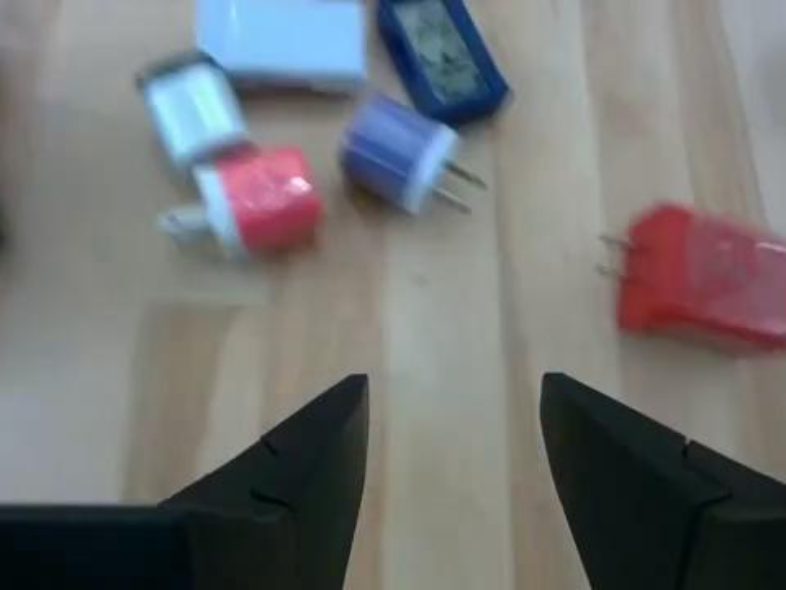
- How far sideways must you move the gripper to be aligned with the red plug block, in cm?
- 9.5 cm to the right
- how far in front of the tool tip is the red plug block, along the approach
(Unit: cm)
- 8.3 cm
